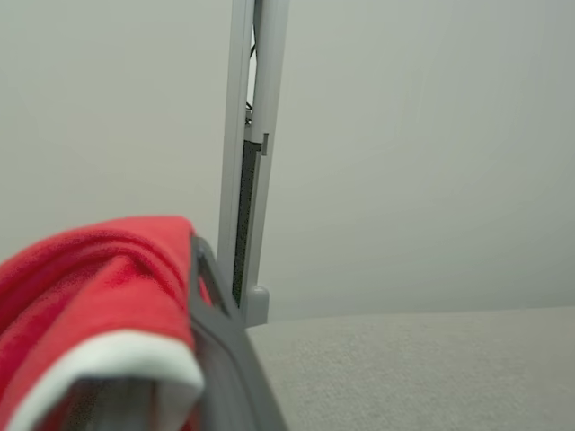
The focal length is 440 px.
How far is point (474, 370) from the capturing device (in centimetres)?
40.7

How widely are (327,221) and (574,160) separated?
0.444m

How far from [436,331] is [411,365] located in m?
0.079

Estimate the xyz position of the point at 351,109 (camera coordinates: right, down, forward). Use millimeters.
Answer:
(90, -158, 700)

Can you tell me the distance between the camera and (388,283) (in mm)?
846

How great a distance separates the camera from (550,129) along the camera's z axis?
82.8 centimetres

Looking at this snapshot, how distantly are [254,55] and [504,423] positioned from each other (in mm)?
516

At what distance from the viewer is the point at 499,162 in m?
0.820

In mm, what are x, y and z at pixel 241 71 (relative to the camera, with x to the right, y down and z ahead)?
(-66, -204, 629)

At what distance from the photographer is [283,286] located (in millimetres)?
779

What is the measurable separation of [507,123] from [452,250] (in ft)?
0.740

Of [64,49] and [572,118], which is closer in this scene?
[64,49]

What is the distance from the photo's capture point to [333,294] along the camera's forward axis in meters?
0.818

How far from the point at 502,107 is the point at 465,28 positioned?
0.146m

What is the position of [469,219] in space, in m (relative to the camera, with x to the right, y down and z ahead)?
(0.303, 0.008, 0.847)

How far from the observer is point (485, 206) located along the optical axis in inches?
33.27

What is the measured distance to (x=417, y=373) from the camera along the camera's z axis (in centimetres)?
39.2

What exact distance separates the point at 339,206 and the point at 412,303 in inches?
10.23

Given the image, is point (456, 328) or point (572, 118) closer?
point (456, 328)

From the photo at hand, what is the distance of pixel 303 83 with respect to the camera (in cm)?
66.2

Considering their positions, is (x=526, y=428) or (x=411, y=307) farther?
(x=411, y=307)

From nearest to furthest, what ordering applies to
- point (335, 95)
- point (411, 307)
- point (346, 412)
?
point (346, 412) → point (335, 95) → point (411, 307)

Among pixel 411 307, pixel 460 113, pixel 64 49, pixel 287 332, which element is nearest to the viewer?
pixel 287 332
